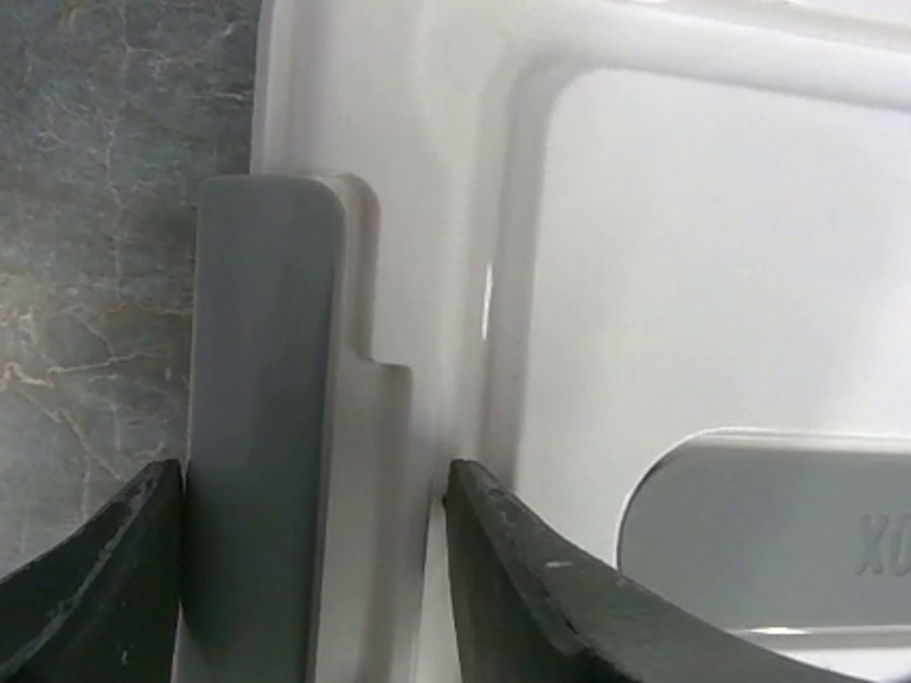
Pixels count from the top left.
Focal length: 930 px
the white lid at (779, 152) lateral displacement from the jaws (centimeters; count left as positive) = -7.8
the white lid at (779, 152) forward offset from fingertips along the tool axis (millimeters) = 46
